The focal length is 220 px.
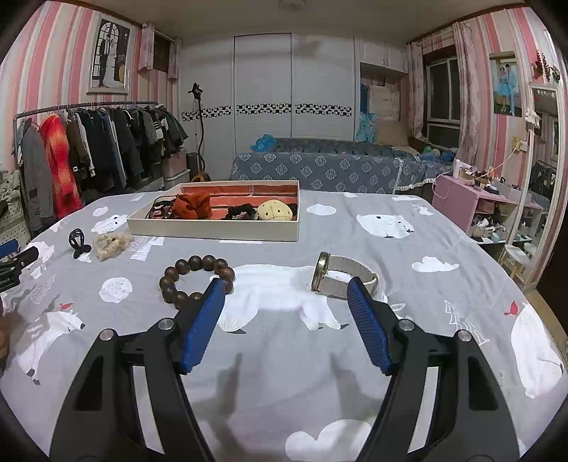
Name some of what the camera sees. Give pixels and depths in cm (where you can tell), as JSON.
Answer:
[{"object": "tray", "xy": [213, 233], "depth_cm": 34.4}, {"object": "bedspread", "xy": [284, 341], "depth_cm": 17.6}, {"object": "wooden bead bracelet", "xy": [197, 283]}, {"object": "wristwatch", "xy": [343, 279]}]

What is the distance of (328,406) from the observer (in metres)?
0.115

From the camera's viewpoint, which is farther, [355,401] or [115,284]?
[115,284]

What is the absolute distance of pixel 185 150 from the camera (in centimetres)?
305.0

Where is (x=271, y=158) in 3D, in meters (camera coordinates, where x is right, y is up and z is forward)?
(-0.088, 0.477, 1.504)

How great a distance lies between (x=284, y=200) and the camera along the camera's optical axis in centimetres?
50.6

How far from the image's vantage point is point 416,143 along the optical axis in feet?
8.926

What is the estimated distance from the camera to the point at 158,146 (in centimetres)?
200.2

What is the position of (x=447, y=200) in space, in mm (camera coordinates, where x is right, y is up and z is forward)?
(1285, 200, 1367)

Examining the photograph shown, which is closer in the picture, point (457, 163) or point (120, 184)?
point (457, 163)

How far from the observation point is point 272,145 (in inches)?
109.43

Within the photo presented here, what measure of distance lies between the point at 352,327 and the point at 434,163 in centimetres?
189.0

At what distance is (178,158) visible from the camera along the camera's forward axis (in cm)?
276.8

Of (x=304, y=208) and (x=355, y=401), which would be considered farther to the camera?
(x=304, y=208)

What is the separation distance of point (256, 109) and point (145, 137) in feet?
6.247

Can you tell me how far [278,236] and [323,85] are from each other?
343.9cm

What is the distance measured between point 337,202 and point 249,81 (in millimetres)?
3347

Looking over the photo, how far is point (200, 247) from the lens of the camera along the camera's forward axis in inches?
12.90
